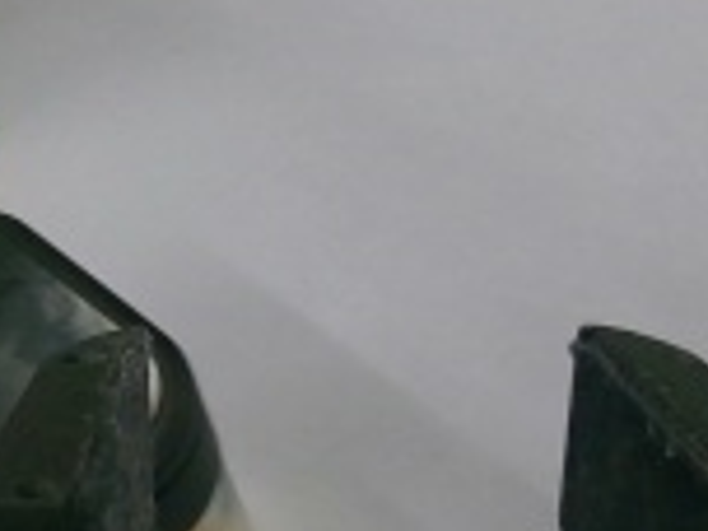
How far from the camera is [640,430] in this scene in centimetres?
8.6

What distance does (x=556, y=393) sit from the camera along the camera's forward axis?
238mm

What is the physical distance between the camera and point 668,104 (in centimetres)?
30.0

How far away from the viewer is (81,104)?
0.339m

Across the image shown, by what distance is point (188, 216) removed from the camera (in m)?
0.296

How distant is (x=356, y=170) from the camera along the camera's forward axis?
0.299m

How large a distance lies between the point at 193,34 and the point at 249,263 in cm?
11.4

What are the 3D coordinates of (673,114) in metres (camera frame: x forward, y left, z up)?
(0.297, -0.089, 0.042)

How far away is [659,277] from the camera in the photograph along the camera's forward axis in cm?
25.8

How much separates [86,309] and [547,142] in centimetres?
17.4

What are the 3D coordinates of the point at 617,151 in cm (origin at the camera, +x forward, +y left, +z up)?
(29.0, -7.2, 3.1)

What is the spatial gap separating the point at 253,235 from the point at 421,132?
6.0 cm

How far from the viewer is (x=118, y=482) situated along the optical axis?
85 mm

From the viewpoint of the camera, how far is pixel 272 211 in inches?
11.49

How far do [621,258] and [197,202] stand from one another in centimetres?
12.0

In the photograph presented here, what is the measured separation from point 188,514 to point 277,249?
13.9cm

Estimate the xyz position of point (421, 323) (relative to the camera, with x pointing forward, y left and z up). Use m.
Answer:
(0.258, -0.017, -0.015)
